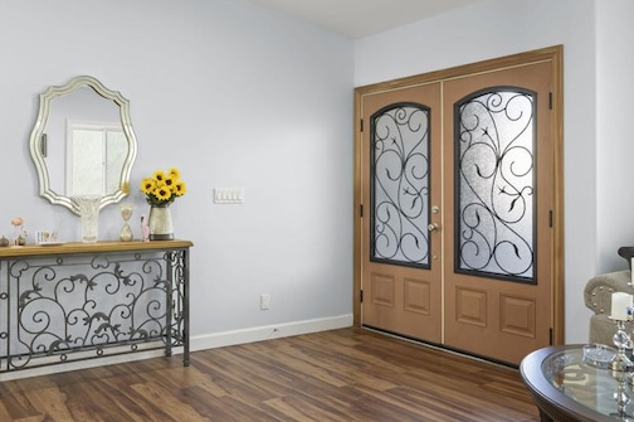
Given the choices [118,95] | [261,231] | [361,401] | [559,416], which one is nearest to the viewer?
[559,416]

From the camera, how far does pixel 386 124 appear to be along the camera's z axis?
5.26 m

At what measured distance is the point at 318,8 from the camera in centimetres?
491

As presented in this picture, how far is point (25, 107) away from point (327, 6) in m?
2.40

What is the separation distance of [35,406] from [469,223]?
3.12m

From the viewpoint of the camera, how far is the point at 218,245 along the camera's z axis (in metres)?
4.78

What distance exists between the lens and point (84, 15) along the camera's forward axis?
4.13 meters

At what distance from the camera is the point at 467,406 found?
3.54 m

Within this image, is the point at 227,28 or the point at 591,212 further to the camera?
the point at 227,28

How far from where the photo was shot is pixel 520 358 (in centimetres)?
427

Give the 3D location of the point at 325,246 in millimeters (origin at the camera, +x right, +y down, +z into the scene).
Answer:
(69, 307, 5411)

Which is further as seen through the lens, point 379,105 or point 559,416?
point 379,105

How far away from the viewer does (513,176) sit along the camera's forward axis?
4307 millimetres

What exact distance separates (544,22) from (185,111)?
101 inches

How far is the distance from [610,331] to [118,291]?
10.2 ft

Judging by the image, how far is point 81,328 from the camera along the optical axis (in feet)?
13.6

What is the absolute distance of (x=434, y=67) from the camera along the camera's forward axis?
4815 mm

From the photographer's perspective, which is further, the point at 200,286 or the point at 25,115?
the point at 200,286

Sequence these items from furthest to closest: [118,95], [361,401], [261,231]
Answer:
[261,231] → [118,95] → [361,401]

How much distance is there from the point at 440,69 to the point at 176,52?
2018mm

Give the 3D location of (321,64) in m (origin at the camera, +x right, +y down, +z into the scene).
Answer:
(0.04, -1.27, 5.35)

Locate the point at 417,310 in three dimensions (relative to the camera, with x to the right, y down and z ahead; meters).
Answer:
(0.80, 0.79, 5.00)

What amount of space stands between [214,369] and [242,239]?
111cm
